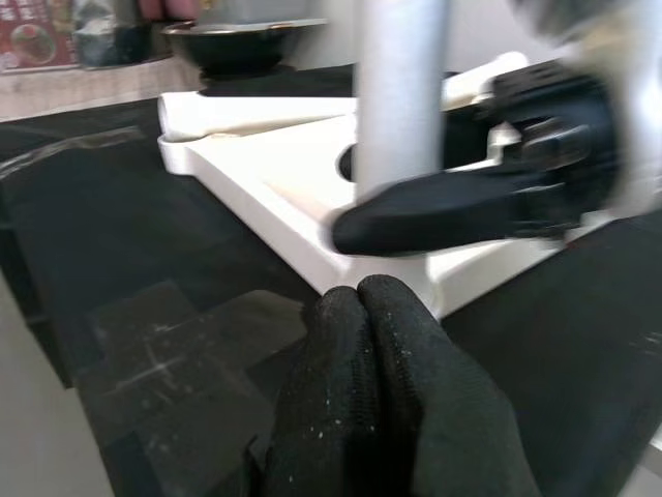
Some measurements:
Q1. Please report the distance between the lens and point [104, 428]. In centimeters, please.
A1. about 17.2 centimeters

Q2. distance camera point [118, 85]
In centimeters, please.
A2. about 100.0 centimeters

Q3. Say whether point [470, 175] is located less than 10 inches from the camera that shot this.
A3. yes

